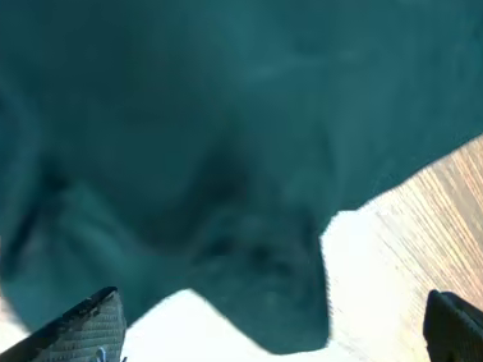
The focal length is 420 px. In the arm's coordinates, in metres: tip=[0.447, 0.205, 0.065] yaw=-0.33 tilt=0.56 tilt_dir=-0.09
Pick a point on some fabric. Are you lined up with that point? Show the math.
Fabric: at (212, 79)
Spot straight below the gripper: (183, 202)
Offset right in the picture ≈ 0.014 m
Offset up in the picture ≈ 0.044 m
Picture right, in the arm's axes = (cos(yaw), sin(yaw)) = (cos(-0.33), sin(-0.33)) = (0.946, -0.324)
Picture up, in the arm's axes = (-sin(yaw), cos(yaw)) = (0.324, 0.946)
Move = offset right · picture right + offset up · picture up = 0.014 · (0.946, -0.324) + 0.044 · (0.324, 0.946) = (0.027, 0.037) m
New position = tip + move = (0.447, 0.205) + (0.027, 0.037) = (0.474, 0.242) m
Length of the move = √(0.027² + 0.037²) = 0.046 m
Lined up (within 0.02 m)? 0.046 ≥ 0.02, so no
